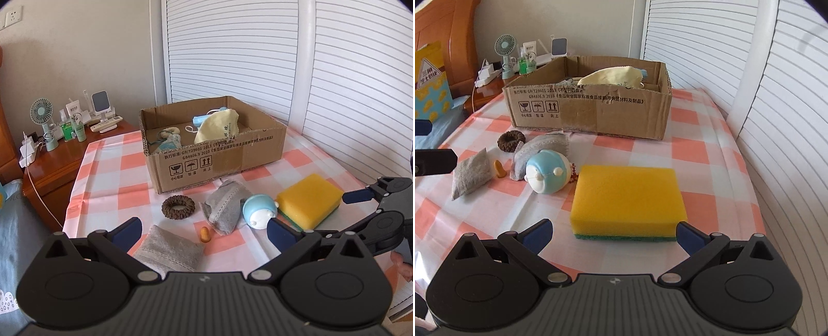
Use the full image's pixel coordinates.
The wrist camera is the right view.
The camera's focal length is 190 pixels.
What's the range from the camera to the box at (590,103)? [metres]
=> 0.245 m.
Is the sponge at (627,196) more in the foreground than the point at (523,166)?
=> Yes.
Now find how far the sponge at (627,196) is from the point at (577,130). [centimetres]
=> 15.9 cm.
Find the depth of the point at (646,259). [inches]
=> 6.2 in.
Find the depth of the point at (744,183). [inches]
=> 9.0 in.
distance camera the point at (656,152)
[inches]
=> 10.4 in.
